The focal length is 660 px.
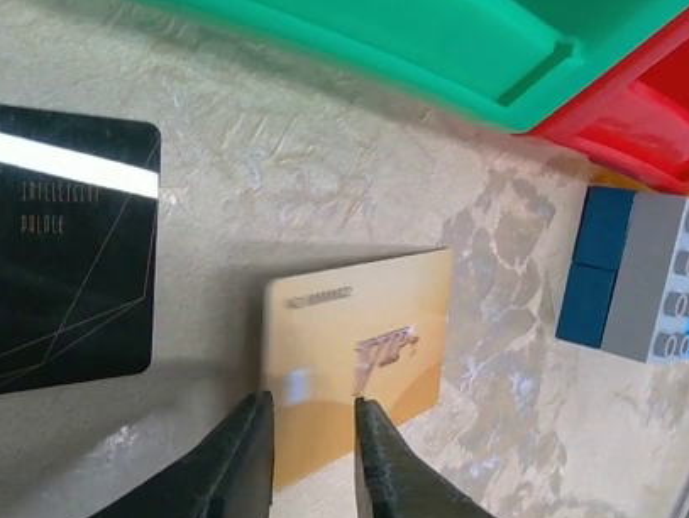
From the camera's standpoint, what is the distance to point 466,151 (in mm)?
211

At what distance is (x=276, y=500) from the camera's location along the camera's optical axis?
7.02 inches

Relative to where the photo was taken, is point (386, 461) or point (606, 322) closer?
point (386, 461)

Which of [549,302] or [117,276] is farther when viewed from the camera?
[549,302]

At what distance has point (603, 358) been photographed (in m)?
0.31

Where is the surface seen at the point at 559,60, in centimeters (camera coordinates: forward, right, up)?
(15.4, 4.9, 4.5)

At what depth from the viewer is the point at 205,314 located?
0.15 meters

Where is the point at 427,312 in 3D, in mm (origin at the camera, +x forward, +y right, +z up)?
(204, 26, -17)

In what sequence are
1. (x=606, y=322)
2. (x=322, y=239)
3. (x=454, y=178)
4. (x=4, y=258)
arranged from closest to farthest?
(x=4, y=258), (x=322, y=239), (x=454, y=178), (x=606, y=322)

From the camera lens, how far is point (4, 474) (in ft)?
0.42

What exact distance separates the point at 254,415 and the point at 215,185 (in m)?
0.05

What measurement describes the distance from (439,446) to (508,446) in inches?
1.89

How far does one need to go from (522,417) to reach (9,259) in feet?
0.68

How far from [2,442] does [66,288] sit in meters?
0.03

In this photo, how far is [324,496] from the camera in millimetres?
192

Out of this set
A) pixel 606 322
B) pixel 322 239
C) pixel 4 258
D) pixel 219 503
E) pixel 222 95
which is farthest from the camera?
pixel 606 322

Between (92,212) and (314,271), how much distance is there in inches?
2.43

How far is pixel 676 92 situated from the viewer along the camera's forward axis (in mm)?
251

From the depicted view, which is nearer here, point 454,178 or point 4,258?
point 4,258

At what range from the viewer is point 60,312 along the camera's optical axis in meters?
0.13

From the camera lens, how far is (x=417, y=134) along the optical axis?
0.19 metres

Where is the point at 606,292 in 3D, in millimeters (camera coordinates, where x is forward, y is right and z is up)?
(258, 103, -13)

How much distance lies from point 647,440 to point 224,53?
33.6 cm
